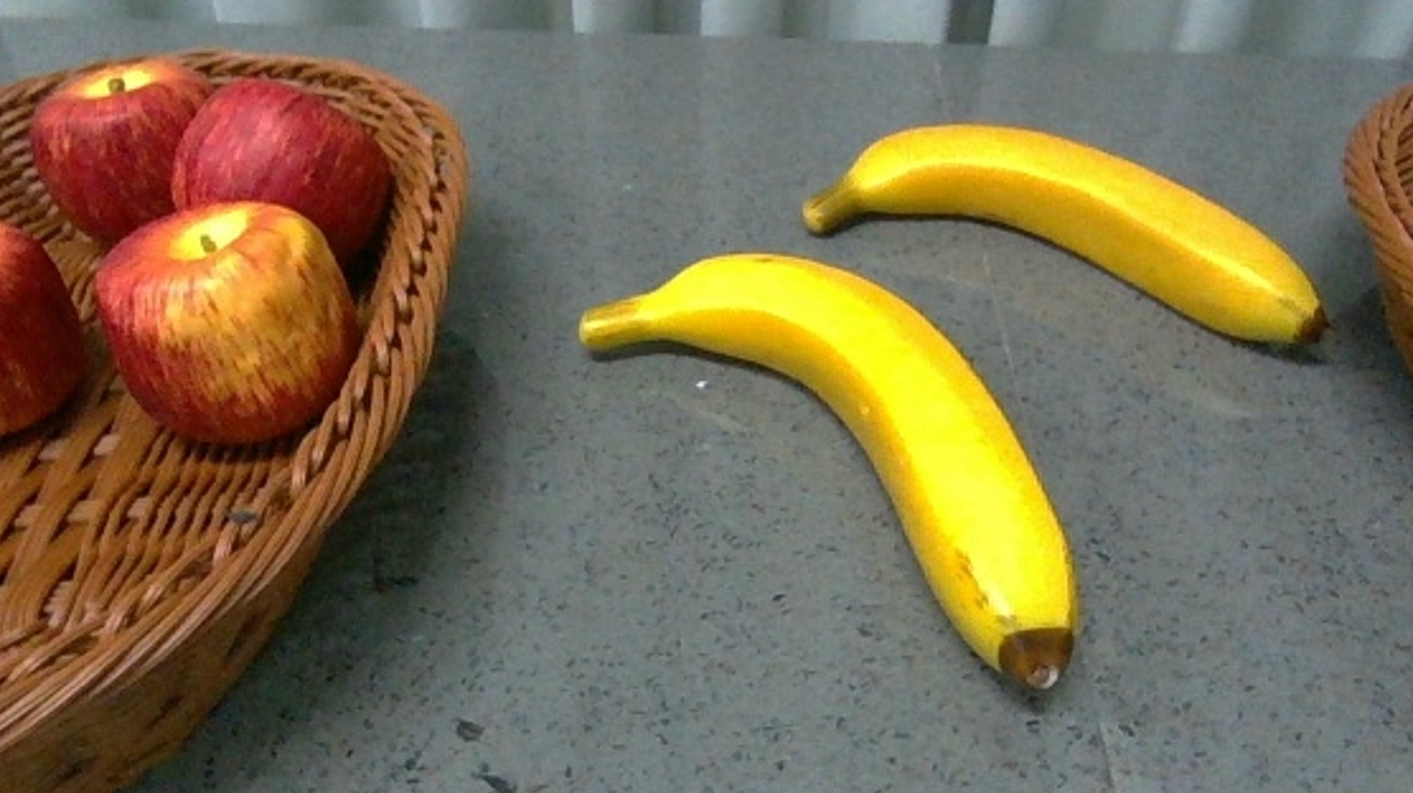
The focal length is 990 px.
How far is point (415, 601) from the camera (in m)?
0.28
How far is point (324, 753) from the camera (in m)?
0.24
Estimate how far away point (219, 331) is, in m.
0.28
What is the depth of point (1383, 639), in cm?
26.3
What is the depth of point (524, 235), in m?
0.43
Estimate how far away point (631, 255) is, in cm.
42.1
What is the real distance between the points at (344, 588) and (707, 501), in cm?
10.8
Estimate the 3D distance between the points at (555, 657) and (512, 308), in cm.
15.9
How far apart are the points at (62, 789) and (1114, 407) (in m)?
0.32
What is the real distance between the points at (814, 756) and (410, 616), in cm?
11.3
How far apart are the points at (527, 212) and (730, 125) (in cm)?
13.2
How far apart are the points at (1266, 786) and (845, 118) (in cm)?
36.5
